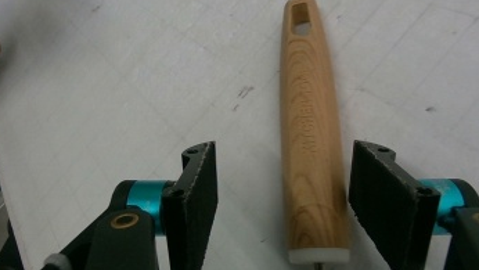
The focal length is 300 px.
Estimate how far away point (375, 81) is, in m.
0.125
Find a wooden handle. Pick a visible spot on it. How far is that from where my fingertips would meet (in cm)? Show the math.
Where the fingertips would meet: at (276, 171), depth: about 11.2 cm
Wooden handle: at (309, 133), depth: about 11.4 cm
Ahead = object depth - fingertip depth = 11.4 - 11.2 = 0.2 cm
Right of the fingertips: about 1.3 cm
Down from the fingertips: about -1.4 cm
Straight-line distance = sqrt(ahead^2 + right^2 + down^2) = sqrt(0.2^2 + 1.3^2 + (-1.4)^2) = 1.9 cm
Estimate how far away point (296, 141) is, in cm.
11.4
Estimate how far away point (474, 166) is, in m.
0.100
